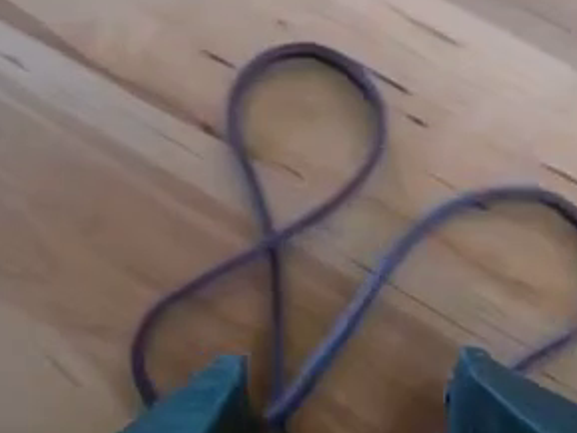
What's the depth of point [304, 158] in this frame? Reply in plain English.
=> Somewhere near 0.121 m.
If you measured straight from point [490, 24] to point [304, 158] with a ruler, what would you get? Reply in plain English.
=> They're about 0.045 m apart.
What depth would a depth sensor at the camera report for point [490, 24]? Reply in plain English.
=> I'd estimate 0.128 m.
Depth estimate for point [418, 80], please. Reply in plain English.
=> Maybe 0.125 m.
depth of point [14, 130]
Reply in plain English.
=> Maybe 0.122 m.
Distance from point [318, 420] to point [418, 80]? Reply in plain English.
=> Just about 0.066 m.
